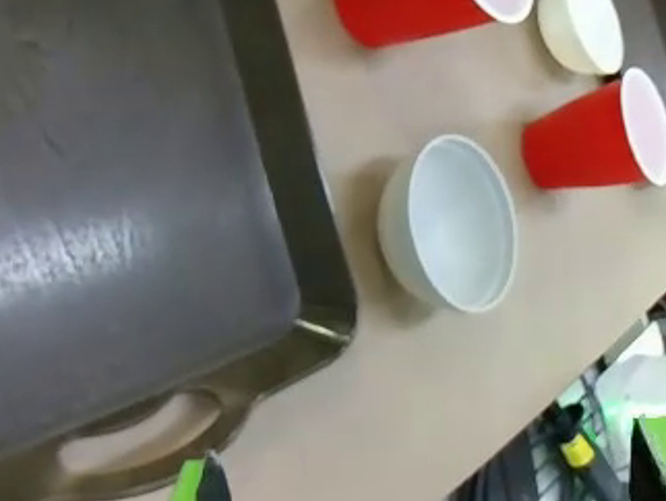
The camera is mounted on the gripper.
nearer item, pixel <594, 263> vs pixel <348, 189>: pixel <348, 189>
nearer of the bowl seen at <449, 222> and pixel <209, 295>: pixel <209, 295>
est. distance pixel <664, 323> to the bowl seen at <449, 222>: 94.8 inches
